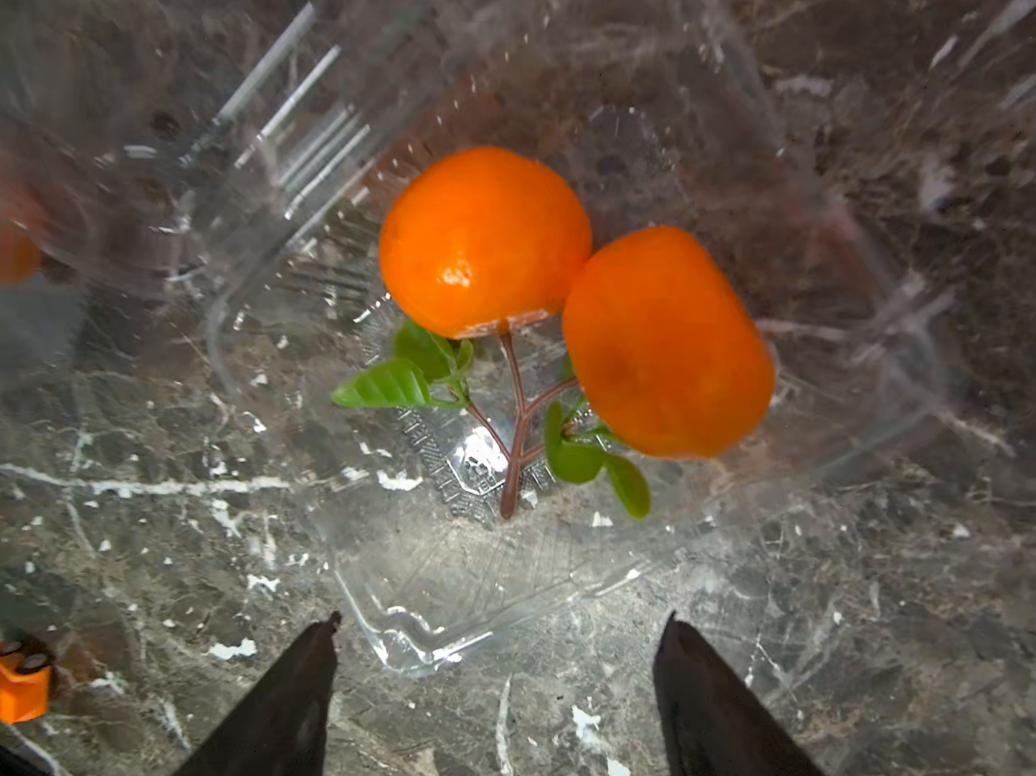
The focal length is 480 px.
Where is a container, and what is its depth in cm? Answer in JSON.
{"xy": [559, 46], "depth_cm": 17.1}
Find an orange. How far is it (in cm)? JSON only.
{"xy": [664, 342], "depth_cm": 11.4}
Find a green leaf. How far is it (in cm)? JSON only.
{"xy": [631, 486], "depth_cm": 14.2}
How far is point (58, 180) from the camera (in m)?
0.246
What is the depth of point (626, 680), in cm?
19.0
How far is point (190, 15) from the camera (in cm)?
21.3
